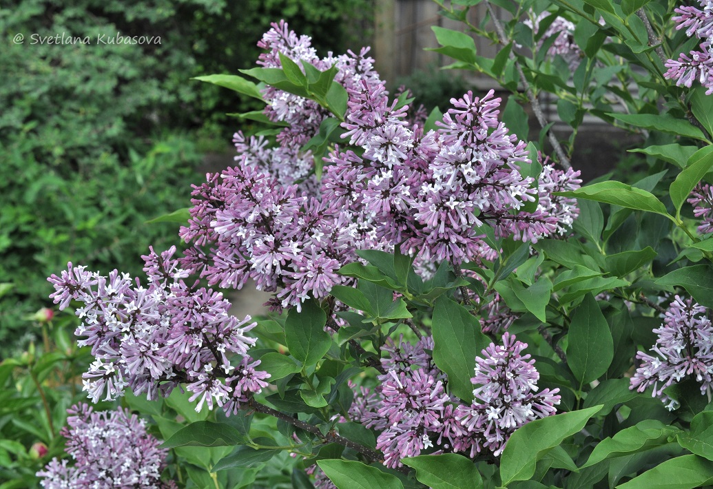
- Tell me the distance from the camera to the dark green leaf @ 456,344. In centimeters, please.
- around 68.9 cm
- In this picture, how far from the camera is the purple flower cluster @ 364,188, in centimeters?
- around 70.0 cm
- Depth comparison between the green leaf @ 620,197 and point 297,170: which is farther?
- point 297,170
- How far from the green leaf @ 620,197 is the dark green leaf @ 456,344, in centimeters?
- around 14.2 cm
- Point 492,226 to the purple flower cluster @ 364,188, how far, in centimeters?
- around 9.1 cm
